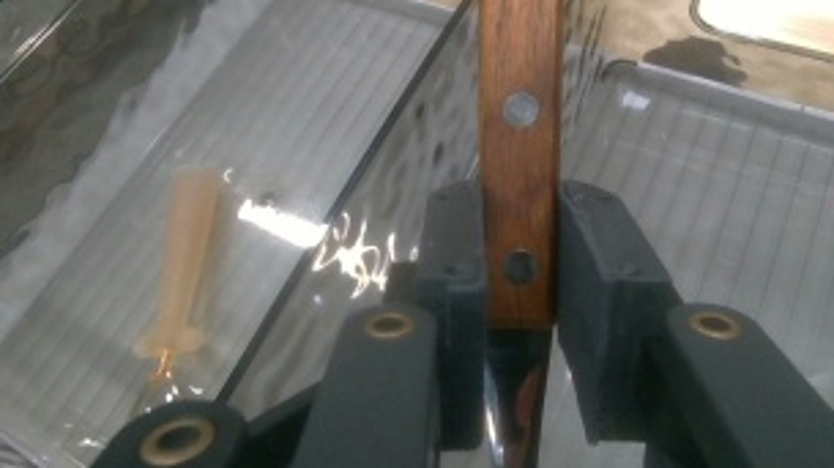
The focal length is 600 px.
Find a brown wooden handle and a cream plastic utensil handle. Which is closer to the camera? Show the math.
Brown wooden handle: at (520, 17), depth ≈ 8.7 cm
Cream plastic utensil handle: at (170, 338), depth ≈ 22.3 cm
Comparison: 8.7 < 22.3
Answer: brown wooden handle
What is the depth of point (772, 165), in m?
0.239
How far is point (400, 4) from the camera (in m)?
0.308
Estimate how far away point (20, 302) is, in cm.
25.5
